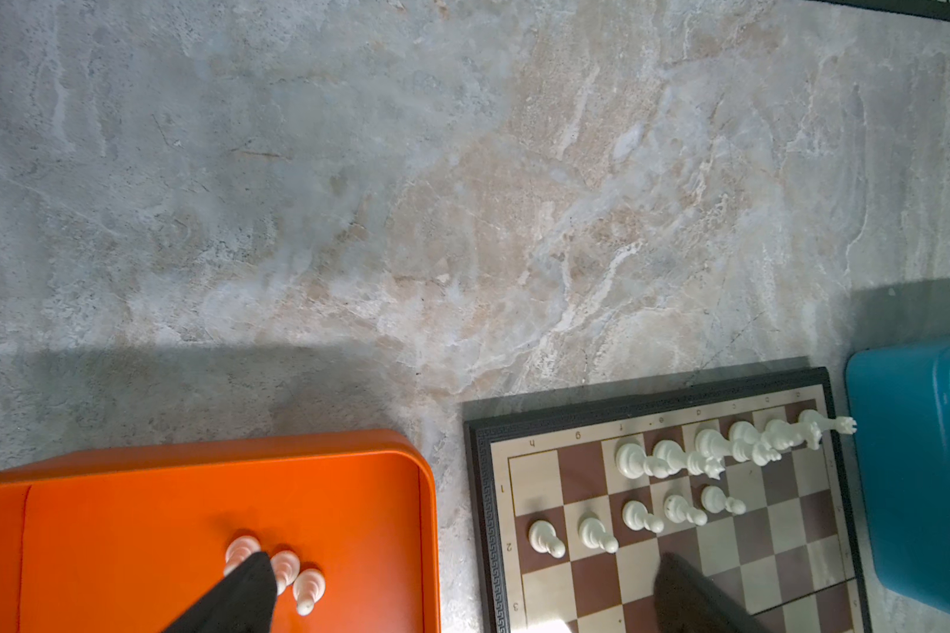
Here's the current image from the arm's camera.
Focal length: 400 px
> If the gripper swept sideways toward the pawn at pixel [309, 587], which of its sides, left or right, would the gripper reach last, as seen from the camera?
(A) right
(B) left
B
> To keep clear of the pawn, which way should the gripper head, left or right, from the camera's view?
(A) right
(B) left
A
